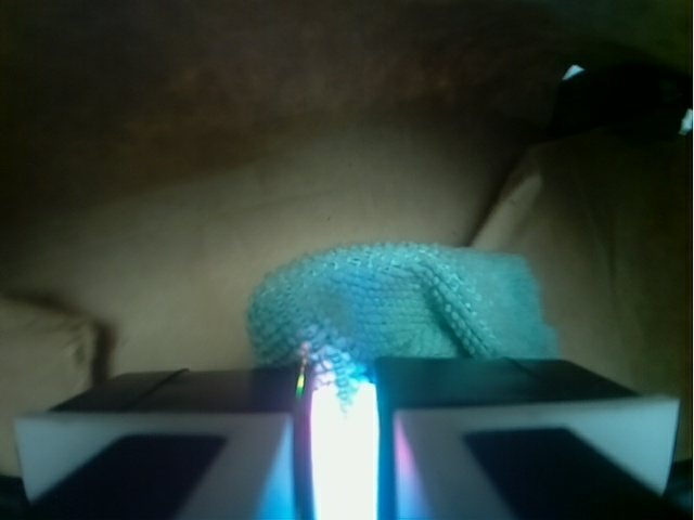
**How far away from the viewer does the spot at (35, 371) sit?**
68mm

